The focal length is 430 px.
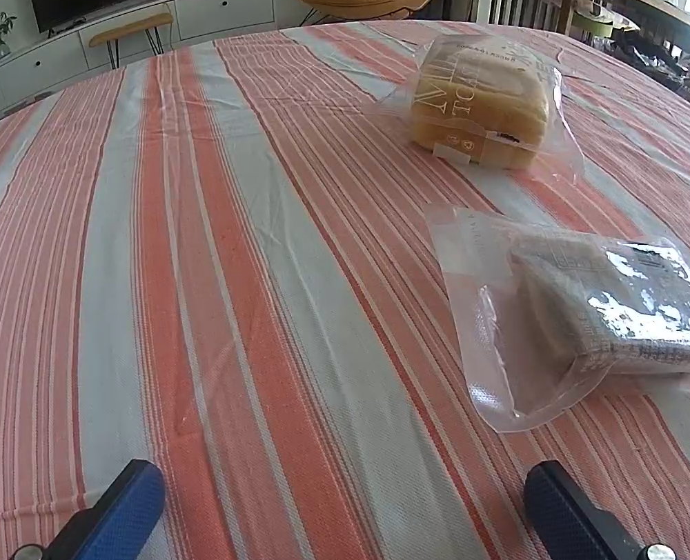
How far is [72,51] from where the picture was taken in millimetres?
1870

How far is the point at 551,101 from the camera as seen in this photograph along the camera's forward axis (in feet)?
0.610

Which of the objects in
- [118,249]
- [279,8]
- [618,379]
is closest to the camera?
[618,379]

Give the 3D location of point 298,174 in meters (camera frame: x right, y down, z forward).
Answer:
(-0.023, -0.053, 0.209)

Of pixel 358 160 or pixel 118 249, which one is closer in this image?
pixel 118 249

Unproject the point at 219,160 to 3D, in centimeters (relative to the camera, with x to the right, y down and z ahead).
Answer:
(-6.9, -6.8, 22.4)

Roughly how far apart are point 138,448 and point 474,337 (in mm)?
114

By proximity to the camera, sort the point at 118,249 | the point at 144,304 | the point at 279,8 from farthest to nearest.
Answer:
the point at 279,8, the point at 118,249, the point at 144,304

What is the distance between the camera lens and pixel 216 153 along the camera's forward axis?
23.0 cm

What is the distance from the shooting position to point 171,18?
190.7cm

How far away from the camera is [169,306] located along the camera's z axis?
0.491 ft

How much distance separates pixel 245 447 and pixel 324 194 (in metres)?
0.123

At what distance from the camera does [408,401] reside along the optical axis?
122 millimetres

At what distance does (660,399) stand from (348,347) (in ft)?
0.382

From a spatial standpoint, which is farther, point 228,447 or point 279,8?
point 279,8

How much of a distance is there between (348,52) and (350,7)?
5.088 ft

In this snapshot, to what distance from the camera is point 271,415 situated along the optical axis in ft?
0.390

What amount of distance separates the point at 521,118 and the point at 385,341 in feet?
0.426

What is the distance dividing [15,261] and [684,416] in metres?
0.310

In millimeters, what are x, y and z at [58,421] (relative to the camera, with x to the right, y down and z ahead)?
(-98, 44, 115)

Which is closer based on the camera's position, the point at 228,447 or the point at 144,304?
the point at 228,447

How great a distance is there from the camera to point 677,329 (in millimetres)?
112

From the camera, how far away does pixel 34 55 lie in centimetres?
176.1
